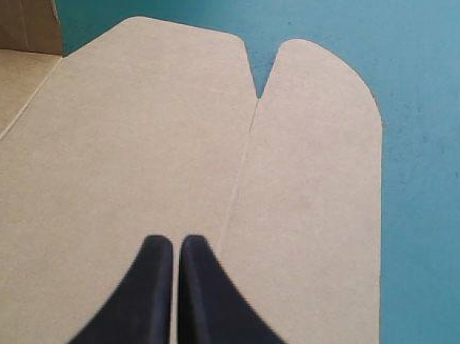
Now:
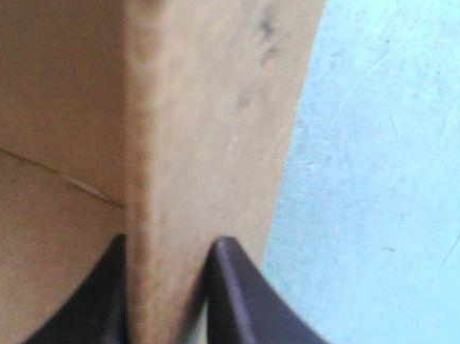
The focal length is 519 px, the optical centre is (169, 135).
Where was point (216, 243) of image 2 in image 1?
on the gripper
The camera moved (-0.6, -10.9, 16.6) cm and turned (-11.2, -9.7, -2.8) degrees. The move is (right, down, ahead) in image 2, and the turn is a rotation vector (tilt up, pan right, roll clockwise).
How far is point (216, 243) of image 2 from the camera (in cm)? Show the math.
In image 1: it moves with the camera, so can't triangulate
Depth ≈ 11.3 cm
